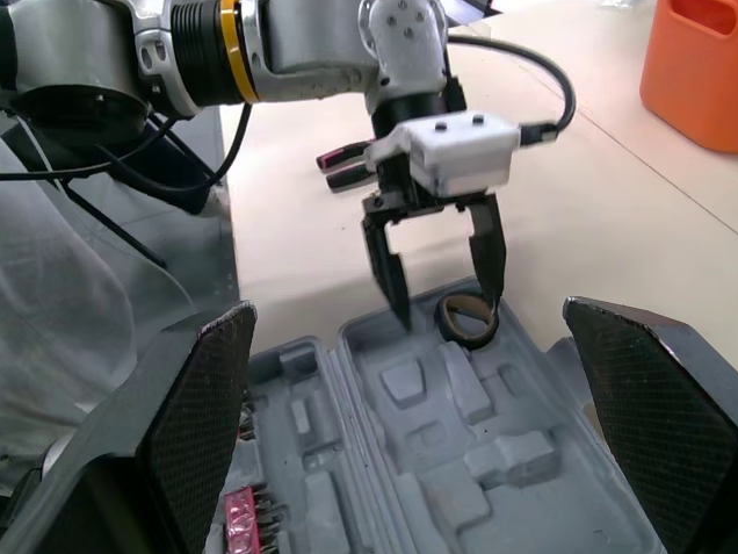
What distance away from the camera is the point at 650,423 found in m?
0.072

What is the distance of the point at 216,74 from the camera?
26.0cm

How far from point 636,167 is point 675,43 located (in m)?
0.110

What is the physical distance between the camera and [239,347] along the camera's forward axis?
9.2 cm

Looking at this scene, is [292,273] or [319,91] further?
[292,273]

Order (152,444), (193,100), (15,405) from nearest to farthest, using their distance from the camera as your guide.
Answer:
(152,444) → (193,100) → (15,405)

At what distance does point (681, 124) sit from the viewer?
1.375ft

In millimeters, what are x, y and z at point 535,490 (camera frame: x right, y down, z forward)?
(92, 118, 248)

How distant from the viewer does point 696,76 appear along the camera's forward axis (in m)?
0.386

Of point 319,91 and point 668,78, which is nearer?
point 319,91

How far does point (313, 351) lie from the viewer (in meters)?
0.322

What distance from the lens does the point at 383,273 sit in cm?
29.8

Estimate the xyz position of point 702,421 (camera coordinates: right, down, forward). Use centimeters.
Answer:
(4.6, 2.0, 6.1)

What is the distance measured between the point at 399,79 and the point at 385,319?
0.533ft

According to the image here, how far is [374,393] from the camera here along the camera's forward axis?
0.306 meters

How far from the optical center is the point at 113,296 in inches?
36.75

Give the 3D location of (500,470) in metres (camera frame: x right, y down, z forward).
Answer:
(0.074, 0.109, 0.253)

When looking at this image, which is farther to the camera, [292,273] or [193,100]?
[292,273]

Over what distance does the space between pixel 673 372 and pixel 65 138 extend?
0.315 m

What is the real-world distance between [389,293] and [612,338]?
0.222 metres

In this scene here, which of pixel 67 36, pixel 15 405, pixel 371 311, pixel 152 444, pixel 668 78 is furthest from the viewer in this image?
pixel 15 405

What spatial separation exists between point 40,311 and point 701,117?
92.9 centimetres

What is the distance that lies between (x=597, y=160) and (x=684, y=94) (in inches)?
3.55
